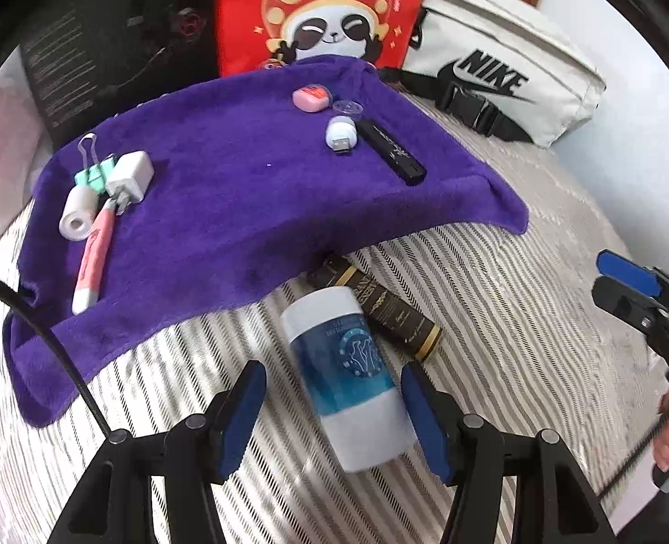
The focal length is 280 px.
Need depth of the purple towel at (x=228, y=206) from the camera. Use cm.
16.7
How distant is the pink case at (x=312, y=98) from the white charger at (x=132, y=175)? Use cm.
16.7
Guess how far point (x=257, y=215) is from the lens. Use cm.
16.6
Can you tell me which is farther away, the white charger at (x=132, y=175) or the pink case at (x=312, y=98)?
pink case
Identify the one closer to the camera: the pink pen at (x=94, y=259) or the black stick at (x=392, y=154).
pink pen
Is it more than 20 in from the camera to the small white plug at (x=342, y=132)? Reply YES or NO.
NO
